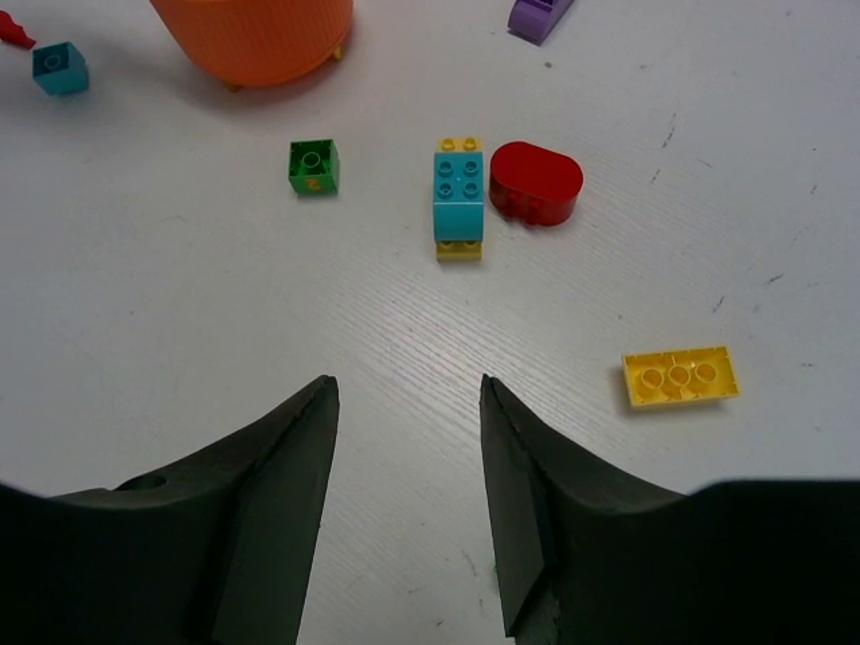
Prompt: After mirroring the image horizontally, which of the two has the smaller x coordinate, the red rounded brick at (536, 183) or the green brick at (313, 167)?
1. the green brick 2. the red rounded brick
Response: 2

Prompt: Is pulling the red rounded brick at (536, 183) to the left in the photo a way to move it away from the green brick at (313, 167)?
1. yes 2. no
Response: 2

